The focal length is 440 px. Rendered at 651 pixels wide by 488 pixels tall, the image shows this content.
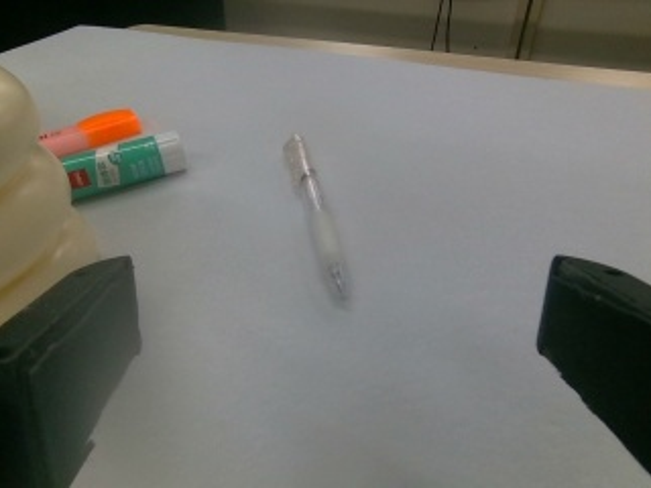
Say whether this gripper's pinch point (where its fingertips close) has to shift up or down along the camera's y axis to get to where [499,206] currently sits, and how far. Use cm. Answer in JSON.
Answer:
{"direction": "up", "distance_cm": 2.6}

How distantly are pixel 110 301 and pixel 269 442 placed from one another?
0.089 m

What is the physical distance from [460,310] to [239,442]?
0.330ft

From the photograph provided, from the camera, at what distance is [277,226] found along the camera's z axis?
23.0 centimetres

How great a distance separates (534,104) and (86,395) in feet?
1.134

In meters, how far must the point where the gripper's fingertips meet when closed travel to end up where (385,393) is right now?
0.067

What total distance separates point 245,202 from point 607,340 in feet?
0.664

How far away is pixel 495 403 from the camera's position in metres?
0.153

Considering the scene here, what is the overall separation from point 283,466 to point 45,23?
1042 mm

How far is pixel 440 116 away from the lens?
321 millimetres

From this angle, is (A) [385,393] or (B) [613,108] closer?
(A) [385,393]

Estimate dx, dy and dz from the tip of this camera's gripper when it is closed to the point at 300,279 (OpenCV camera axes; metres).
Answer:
(-0.014, 0.010, 0.088)

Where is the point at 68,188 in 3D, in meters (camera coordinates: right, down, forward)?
(-0.108, -0.023, 0.178)

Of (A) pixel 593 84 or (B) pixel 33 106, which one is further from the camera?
(A) pixel 593 84

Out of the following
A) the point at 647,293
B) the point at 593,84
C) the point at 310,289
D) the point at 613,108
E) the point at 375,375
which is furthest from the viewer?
the point at 593,84

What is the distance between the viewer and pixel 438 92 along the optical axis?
0.352m

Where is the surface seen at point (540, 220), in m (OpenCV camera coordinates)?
(0.107, -0.012, 0.227)

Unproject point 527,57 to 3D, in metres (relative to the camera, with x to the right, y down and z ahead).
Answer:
(0.607, -0.561, 1.364)

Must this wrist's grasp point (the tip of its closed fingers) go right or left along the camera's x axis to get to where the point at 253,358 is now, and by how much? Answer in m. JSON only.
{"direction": "left", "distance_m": 0.030}

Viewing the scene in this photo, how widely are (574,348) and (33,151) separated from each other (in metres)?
0.181

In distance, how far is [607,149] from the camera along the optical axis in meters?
0.277

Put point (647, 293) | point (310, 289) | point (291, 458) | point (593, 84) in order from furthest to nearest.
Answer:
point (593, 84)
point (310, 289)
point (291, 458)
point (647, 293)

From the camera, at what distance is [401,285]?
0.643ft

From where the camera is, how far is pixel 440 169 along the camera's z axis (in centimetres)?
26.6

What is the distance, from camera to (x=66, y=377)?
0.063 m

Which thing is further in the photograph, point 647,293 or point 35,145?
point 35,145

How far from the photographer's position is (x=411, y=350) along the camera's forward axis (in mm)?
170
